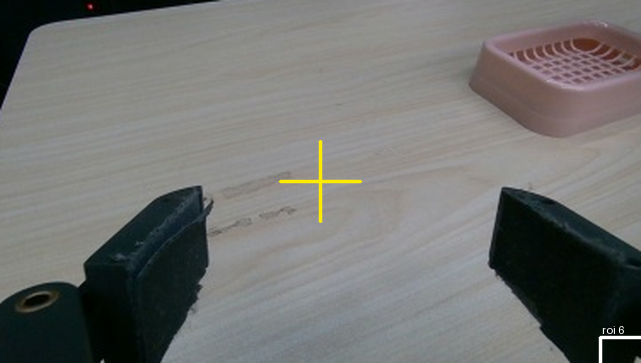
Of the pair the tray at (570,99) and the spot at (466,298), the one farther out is the tray at (570,99).
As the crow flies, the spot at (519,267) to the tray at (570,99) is 187 mm.
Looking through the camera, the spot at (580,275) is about 70 mm away.
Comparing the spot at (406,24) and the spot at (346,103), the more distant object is the spot at (406,24).
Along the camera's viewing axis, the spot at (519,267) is 87 mm out.
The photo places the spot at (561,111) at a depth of 231 mm.
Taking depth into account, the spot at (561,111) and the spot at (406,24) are 193 mm apart.
